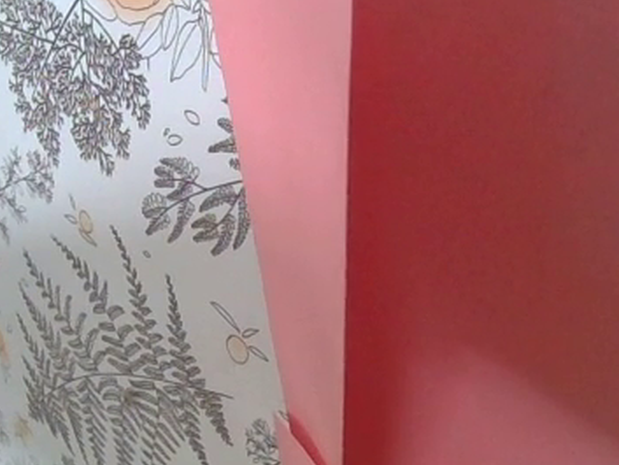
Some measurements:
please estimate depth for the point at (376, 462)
14.1 centimeters
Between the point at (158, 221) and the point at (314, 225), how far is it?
6.1 centimeters
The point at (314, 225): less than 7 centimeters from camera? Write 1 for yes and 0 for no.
0
